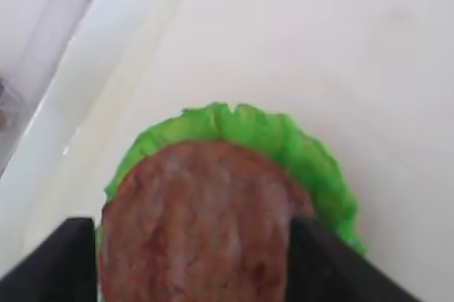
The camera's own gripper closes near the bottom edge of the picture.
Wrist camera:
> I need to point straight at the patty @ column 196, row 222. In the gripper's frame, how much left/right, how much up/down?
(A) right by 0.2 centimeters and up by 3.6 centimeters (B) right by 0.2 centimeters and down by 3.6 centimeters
B
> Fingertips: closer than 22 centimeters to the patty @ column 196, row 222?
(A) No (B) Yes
B
